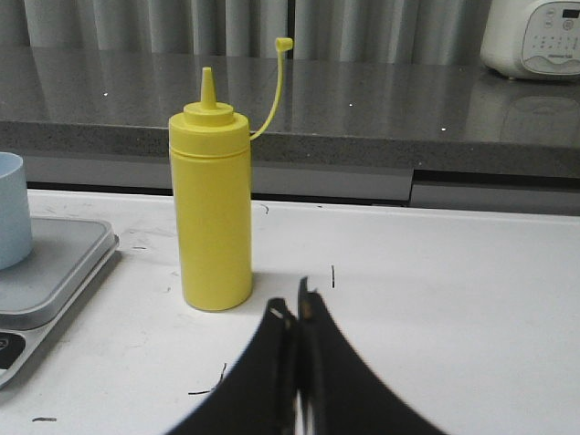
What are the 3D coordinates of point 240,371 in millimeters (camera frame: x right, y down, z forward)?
(-9, 27, 80)

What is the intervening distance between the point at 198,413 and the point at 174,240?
0.448 m

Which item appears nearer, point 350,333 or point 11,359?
point 11,359

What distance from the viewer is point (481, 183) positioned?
58.2cm

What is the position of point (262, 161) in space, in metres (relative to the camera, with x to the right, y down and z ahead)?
(-0.036, -0.073, 0.585)

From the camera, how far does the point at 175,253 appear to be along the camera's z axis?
1.566 feet

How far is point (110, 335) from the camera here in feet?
1.200

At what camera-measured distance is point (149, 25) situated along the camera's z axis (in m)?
1.102

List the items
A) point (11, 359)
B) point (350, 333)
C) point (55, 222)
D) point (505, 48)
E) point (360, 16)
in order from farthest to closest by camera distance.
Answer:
point (360, 16) → point (505, 48) → point (55, 222) → point (350, 333) → point (11, 359)

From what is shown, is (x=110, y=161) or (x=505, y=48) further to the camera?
(x=505, y=48)

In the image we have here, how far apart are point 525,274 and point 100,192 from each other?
1.697 feet

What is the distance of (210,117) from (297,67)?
0.740 meters

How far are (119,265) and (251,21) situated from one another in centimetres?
84.3

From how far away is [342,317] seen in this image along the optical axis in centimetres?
39.4

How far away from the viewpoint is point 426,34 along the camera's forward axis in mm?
1101

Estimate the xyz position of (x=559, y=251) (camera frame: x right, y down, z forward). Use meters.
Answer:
(0.298, 0.037, 0.505)

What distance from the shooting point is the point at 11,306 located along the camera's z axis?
0.339 meters

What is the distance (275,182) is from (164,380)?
1.061ft

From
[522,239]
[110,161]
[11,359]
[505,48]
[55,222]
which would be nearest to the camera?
[11,359]

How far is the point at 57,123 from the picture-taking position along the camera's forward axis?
561 mm

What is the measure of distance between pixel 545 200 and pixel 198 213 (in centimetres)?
46.2

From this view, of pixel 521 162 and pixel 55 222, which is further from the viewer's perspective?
pixel 521 162

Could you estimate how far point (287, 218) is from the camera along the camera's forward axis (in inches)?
21.83
